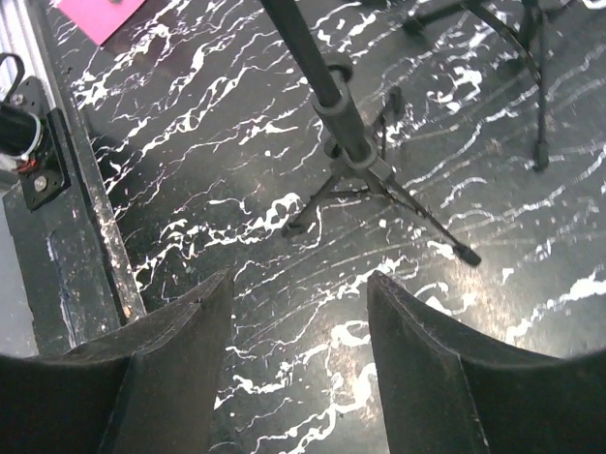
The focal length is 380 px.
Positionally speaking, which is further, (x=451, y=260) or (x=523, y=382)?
(x=451, y=260)

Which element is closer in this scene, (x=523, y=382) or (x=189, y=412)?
(x=523, y=382)

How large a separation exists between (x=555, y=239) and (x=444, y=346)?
0.26 m

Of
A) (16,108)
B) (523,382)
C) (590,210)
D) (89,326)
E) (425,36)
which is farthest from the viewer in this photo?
(16,108)

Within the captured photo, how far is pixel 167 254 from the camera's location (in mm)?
401

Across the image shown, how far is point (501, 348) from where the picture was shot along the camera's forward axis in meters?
0.07

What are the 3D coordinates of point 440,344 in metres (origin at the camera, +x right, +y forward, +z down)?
(0.028, 0.078, 0.024)

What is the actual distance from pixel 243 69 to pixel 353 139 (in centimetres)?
25.3

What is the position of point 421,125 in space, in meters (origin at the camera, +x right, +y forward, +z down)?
(0.104, 0.334, -0.089)

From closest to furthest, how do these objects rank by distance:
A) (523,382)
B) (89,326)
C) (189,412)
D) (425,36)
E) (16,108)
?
(523,382) < (189,412) < (425,36) < (89,326) < (16,108)

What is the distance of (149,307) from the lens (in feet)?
1.30

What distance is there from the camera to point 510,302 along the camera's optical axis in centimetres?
28.4

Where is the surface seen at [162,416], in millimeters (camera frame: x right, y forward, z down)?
(-28, 75, 38)

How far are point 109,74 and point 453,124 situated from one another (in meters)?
0.43

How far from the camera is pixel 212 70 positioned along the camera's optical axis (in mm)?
429

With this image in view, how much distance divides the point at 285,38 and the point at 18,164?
0.52 meters

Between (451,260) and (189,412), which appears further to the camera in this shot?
(451,260)

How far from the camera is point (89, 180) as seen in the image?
0.47 m

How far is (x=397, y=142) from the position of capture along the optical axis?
1.111 ft

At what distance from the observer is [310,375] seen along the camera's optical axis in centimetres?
32.5

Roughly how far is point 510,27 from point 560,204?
0.16 meters

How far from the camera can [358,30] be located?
37.4 centimetres
